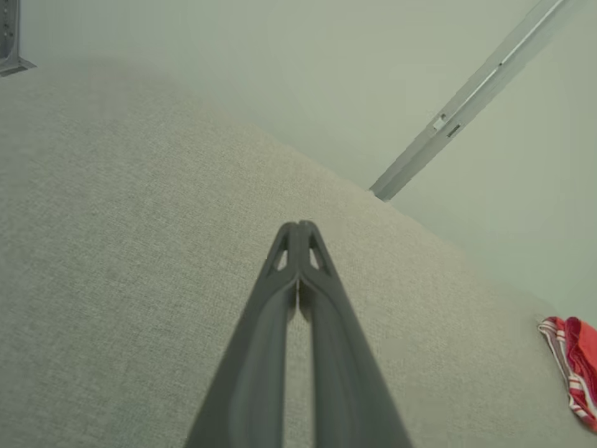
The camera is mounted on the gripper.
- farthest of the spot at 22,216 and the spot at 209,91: the spot at 209,91
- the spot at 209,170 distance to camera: 12.8 in
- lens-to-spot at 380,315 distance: 12.4 in
